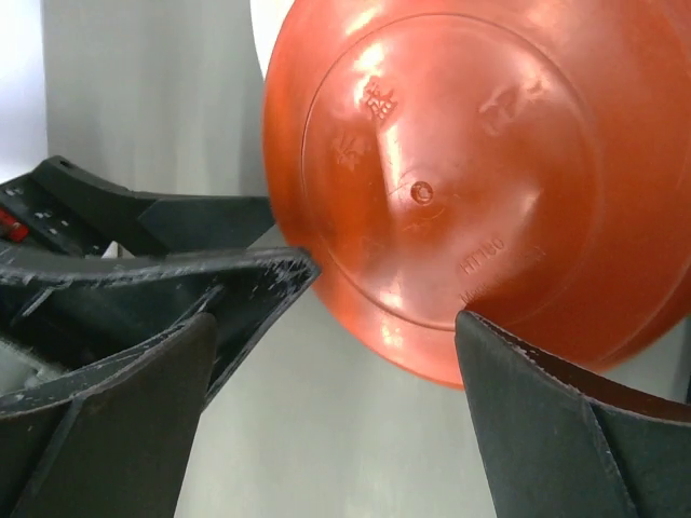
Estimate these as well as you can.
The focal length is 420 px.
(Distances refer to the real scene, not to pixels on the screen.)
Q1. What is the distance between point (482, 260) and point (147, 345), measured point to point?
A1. Around 99 mm

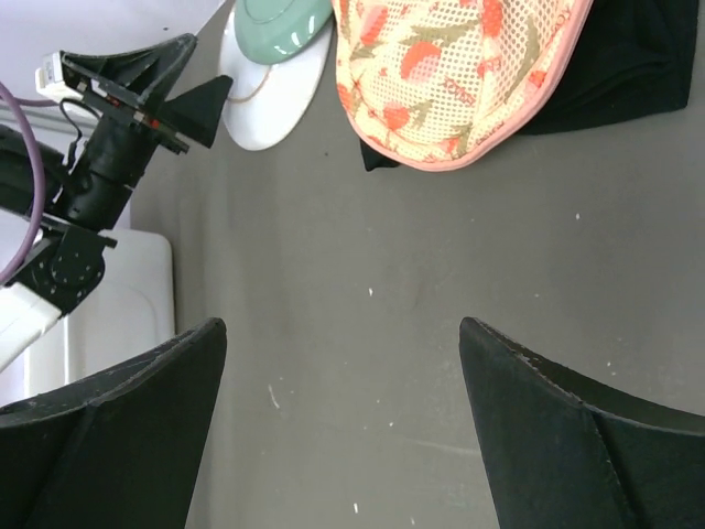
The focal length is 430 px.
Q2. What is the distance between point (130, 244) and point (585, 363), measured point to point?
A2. Around 562 mm

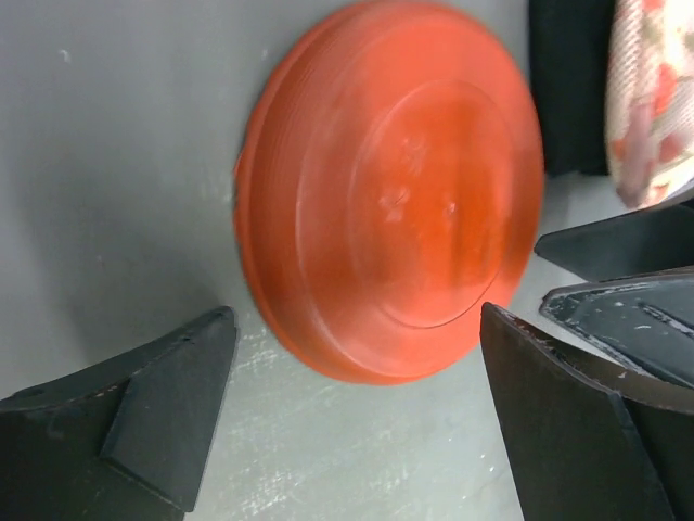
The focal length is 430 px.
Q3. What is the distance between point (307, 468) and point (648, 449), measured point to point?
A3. Around 155 mm

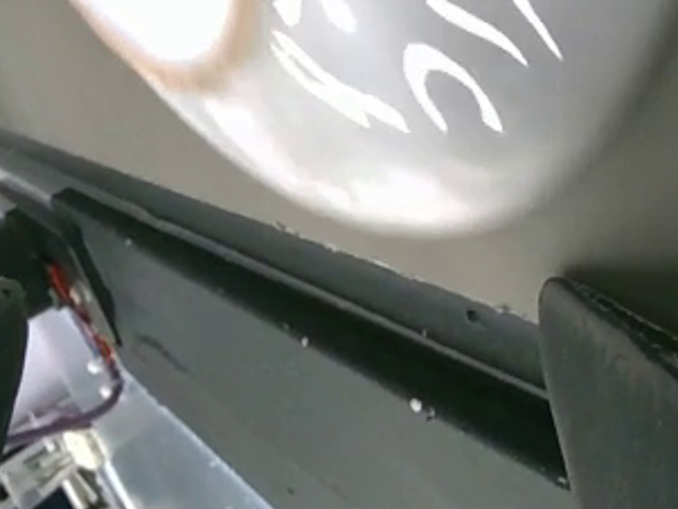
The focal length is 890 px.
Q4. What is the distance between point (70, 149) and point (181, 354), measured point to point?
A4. Around 104 mm

